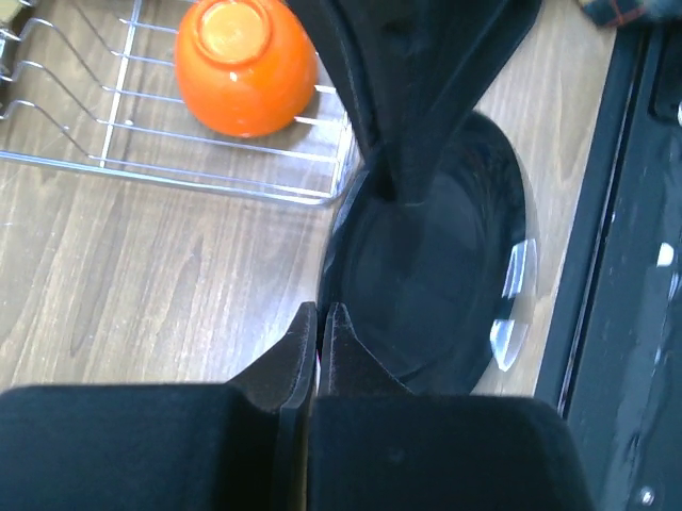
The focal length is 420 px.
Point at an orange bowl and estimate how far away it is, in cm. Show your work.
Position in the image: (245, 52)
Edges: (175, 68), (315, 68)
Size in the image = 315 - 175 = 140 px
Physical size: about 10.7 cm
Distance = focal length * physical size / size in the image = 420 * 10.7 / 140 = 32.1 cm
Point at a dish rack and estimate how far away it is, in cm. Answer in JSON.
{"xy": [91, 100], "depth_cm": 37.6}
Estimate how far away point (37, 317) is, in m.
0.36
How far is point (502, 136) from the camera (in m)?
0.18
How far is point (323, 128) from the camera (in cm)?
37.2
